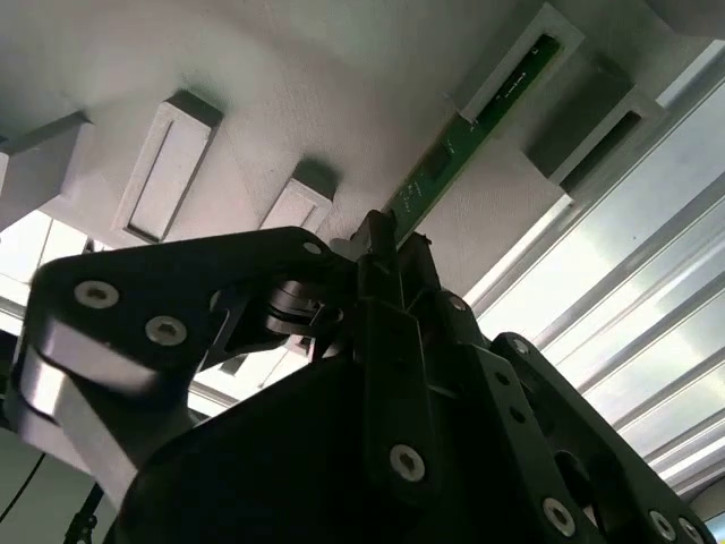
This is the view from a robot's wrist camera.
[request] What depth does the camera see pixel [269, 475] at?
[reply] Roughly 6.2 centimeters
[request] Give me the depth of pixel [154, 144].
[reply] Roughly 15.1 centimeters
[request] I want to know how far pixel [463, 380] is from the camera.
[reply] Roughly 9.6 centimeters
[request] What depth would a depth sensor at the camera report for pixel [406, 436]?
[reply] Roughly 7.0 centimeters
